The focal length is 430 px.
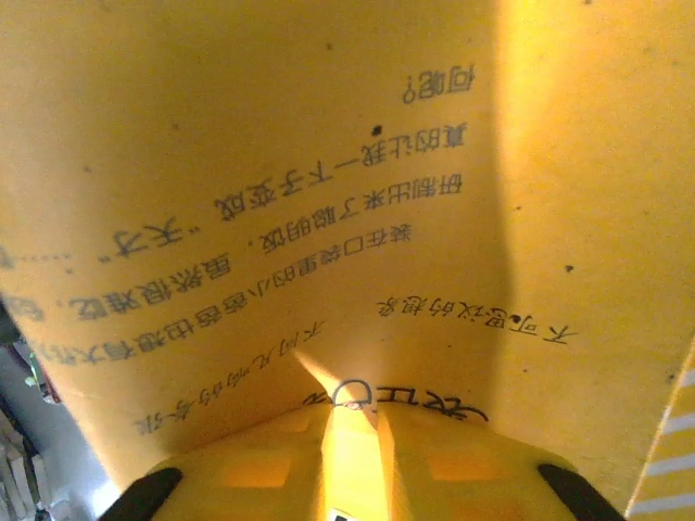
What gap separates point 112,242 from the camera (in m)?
0.051

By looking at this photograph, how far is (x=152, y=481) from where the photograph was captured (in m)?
0.061

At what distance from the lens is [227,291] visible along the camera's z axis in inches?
2.45

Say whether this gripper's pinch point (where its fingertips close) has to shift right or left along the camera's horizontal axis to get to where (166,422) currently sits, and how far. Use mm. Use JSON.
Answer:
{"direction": "left", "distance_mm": 30}

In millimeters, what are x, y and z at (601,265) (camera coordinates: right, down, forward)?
(43, 0, 73)

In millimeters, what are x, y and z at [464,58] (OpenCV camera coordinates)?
(16, -28, 58)

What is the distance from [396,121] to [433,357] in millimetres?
50

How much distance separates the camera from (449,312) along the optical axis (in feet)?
0.280

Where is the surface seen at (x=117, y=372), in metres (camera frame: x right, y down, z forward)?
(-0.032, 0.015, 0.059)

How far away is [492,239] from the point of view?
3.00 inches

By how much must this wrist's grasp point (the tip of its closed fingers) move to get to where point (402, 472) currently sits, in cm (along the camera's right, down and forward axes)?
(0.6, -0.3, -2.9)

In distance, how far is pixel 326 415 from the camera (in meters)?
0.083

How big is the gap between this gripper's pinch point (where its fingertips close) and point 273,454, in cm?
2.8

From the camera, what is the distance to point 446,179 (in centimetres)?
7.0

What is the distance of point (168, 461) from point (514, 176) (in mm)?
71

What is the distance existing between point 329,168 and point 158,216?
0.94 inches

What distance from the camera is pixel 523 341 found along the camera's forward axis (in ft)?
0.278

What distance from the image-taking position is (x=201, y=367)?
0.065 m

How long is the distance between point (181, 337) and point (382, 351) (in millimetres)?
42

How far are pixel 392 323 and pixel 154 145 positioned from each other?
2.15 inches

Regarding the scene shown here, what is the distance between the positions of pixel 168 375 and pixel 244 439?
19mm
